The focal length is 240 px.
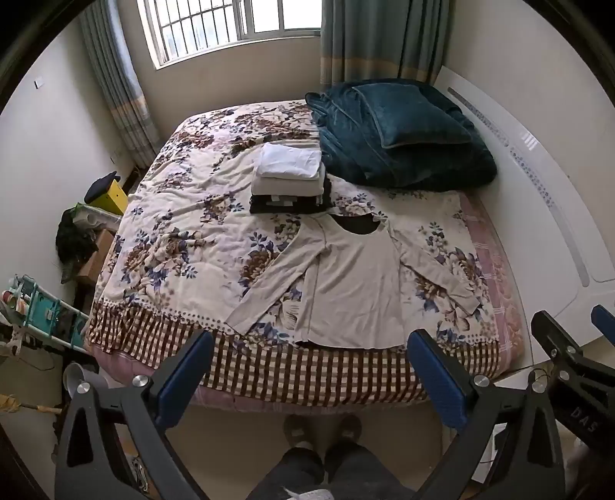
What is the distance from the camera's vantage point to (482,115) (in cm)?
86.3

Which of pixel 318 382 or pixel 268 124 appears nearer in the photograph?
pixel 318 382

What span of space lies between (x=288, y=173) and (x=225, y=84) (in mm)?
1576

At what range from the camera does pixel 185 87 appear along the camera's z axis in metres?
1.48

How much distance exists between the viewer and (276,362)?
1.878 feet

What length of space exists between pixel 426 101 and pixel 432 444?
6.328 ft

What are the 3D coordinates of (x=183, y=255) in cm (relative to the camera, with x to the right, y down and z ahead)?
(-44.0, -1.0, 74.7)

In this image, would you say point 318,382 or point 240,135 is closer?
point 318,382

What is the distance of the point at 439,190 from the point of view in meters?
0.91

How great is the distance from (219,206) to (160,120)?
1.84 m

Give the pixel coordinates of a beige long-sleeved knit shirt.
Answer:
(352,277)

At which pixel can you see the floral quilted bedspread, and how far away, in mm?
(185, 246), 761 mm

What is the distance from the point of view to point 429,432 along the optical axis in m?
1.02

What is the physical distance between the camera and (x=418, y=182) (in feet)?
2.88

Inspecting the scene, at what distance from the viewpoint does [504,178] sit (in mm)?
769

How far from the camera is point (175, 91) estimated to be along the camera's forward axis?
149.1 cm

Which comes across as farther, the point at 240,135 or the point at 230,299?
the point at 240,135

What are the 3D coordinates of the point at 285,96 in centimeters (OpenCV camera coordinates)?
(-19.5, -137.4, 166.1)

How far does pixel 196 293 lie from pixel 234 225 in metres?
0.28
